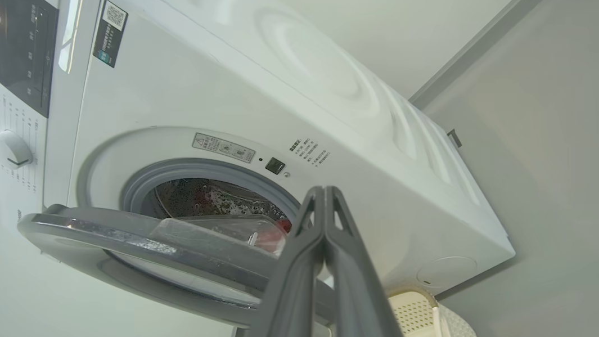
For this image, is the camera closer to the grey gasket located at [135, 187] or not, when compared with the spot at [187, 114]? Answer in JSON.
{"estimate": false}
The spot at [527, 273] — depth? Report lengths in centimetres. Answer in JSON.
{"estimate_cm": 42.5}
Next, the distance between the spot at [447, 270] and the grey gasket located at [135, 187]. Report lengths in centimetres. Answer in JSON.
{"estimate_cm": 52.4}
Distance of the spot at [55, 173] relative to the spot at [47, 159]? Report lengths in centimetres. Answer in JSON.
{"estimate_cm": 2.4}
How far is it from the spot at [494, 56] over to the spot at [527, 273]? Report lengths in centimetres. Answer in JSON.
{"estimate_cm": 64.6}
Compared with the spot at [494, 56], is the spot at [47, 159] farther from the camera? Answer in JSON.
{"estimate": false}
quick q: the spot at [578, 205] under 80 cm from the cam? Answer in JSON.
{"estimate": true}
